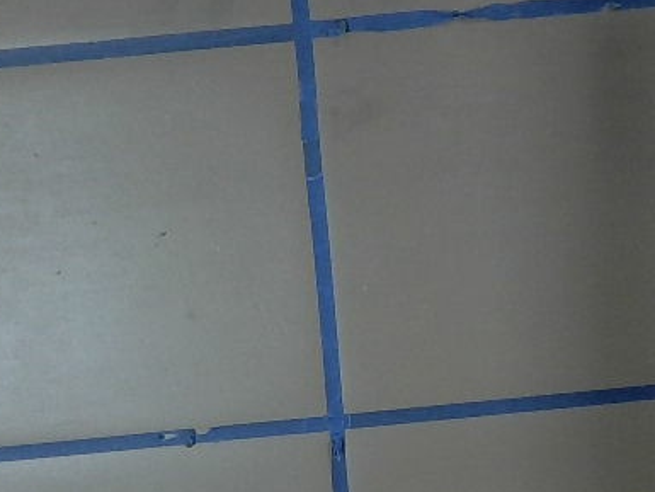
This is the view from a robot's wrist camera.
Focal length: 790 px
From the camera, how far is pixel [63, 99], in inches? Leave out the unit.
18.1
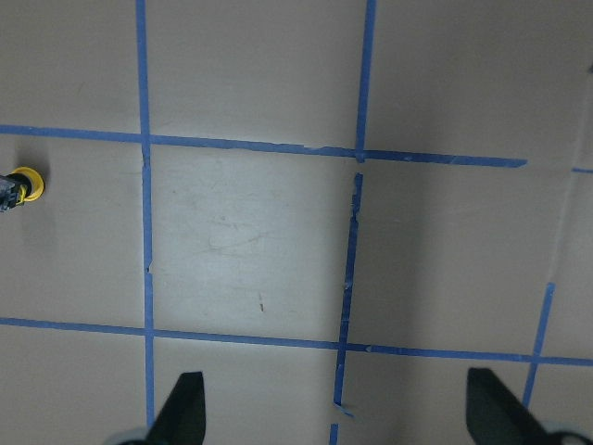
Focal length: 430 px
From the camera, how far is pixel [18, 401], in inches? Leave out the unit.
22.3
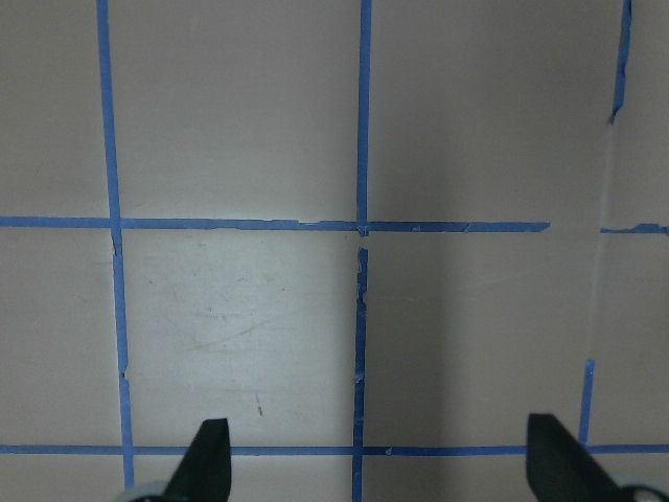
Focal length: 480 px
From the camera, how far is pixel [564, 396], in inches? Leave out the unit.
20.2
